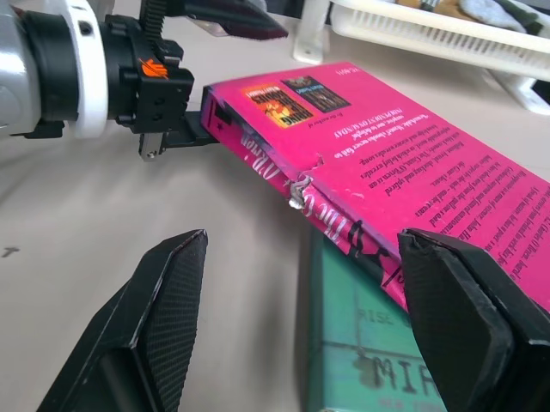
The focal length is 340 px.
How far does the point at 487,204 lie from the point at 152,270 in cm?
20.0

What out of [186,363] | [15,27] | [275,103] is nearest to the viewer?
[186,363]

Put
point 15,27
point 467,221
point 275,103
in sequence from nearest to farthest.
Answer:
1. point 15,27
2. point 467,221
3. point 275,103

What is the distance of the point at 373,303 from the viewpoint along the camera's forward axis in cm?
17.2

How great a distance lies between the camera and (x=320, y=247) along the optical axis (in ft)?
0.652

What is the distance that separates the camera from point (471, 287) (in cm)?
6.7

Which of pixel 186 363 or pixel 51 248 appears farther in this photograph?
pixel 51 248

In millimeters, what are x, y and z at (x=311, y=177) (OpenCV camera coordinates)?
(23, -16, 184)

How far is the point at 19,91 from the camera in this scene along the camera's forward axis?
5.51 inches

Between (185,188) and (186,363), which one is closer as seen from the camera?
(186,363)

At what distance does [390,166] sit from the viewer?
0.675 ft

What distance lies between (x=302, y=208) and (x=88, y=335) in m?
0.136

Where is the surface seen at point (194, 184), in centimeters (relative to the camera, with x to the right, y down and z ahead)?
(-5.4, -1.7, 25.2)

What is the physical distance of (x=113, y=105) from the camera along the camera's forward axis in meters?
0.169

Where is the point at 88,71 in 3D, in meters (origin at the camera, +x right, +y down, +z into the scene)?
(-0.080, -0.060, 0.150)

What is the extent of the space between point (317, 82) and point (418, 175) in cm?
11.2

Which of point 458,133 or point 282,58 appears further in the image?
point 282,58

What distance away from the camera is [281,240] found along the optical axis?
0.229 meters

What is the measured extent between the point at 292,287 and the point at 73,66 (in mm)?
160

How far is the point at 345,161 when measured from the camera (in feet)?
0.657

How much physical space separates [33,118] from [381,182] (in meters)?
0.177

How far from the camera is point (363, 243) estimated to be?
6.65 inches

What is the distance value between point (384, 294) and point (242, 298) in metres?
0.078
